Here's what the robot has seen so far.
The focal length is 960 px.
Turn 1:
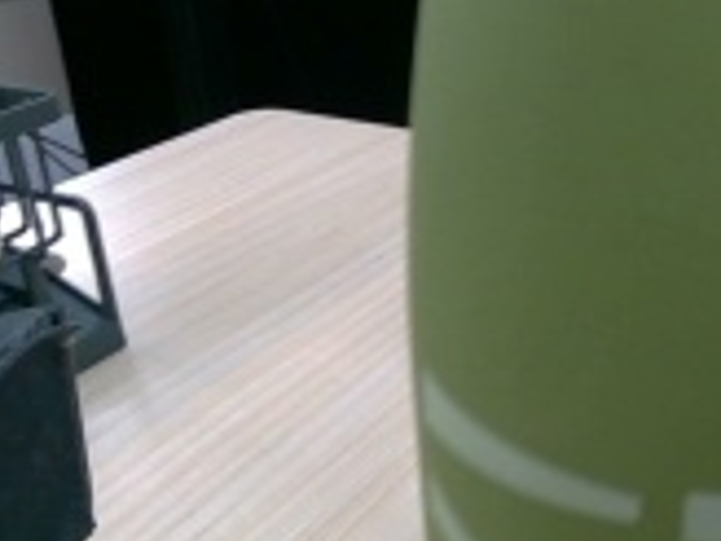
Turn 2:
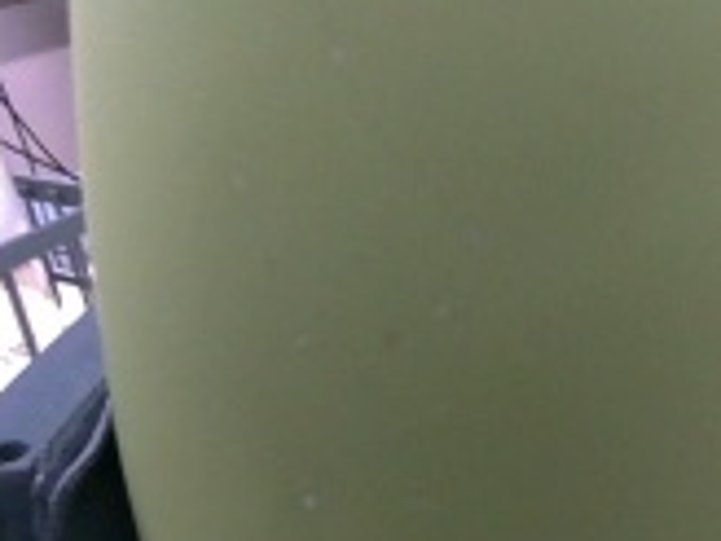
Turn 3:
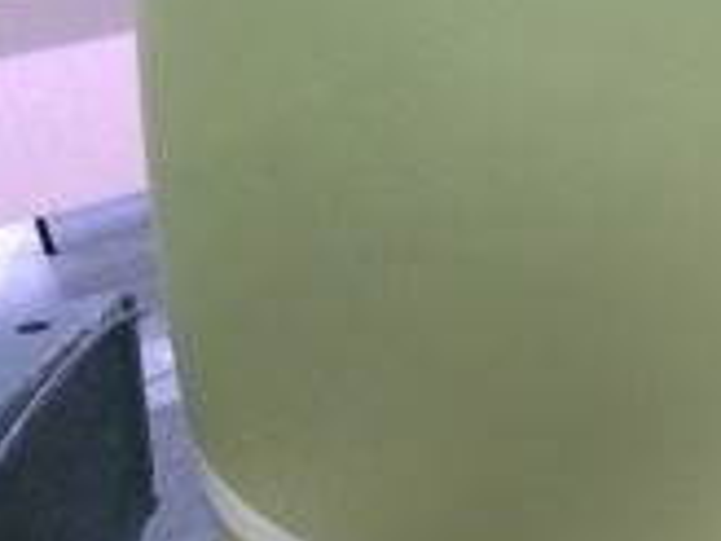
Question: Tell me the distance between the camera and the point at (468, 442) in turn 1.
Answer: It's roughly 8.4 cm from the lens.

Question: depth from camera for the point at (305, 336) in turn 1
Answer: I'd estimate 38.6 cm.

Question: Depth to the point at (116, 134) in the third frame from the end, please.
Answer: 163.5 cm or so.

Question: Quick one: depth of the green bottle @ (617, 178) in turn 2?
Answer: About 4.4 cm from the camera.

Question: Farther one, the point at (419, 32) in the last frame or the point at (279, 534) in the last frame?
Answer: The point at (279, 534) in the last frame is further away.

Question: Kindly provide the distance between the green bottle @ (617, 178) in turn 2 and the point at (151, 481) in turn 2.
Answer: Around 4.0 cm.

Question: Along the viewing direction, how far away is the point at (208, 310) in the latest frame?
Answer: Depth: 8.2 cm.

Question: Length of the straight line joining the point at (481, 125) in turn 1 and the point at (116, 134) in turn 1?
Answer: The distance is about 162.7 cm.

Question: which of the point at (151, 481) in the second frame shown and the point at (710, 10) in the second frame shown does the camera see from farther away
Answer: The point at (151, 481) in the second frame shown, it's more distant.

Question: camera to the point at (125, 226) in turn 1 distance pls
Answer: It's 51.1 cm away.

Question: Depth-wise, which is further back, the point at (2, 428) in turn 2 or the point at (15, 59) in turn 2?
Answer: The farther one is the point at (15, 59) in turn 2.

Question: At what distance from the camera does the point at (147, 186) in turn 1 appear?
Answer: Roughly 56.4 cm from the viewpoint.

